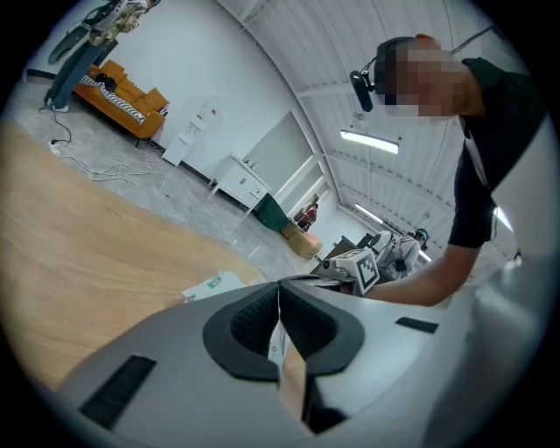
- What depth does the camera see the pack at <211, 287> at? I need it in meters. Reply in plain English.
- From where the picture was taken, the pack at <211, 287> is about 0.19 meters away.
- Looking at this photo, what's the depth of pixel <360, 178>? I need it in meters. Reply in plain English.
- Pixel <360, 178> sits 3.65 meters from the camera.
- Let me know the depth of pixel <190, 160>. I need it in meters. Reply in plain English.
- From where the picture was taken, pixel <190, 160> is about 2.16 meters away.
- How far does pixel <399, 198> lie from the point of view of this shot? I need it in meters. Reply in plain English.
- Pixel <399, 198> has a depth from the camera of 2.79 meters.
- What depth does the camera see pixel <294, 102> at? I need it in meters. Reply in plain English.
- From the lens, pixel <294, 102> is about 2.53 meters away.
